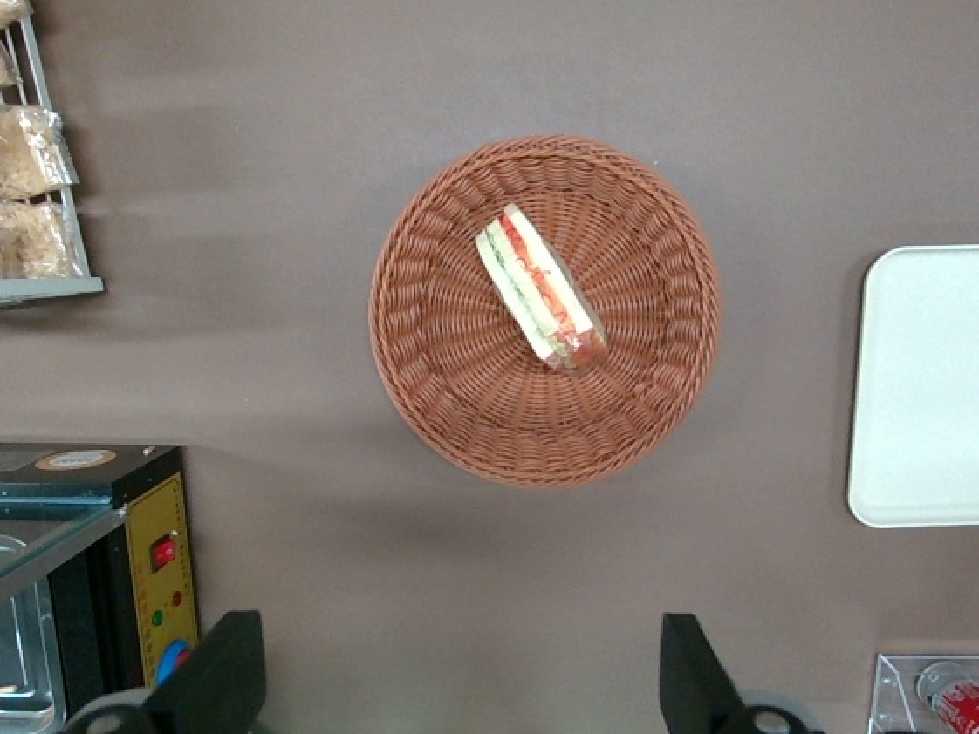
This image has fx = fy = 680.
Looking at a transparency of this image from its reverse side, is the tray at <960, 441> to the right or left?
left

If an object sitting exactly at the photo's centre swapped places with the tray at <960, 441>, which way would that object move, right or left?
right

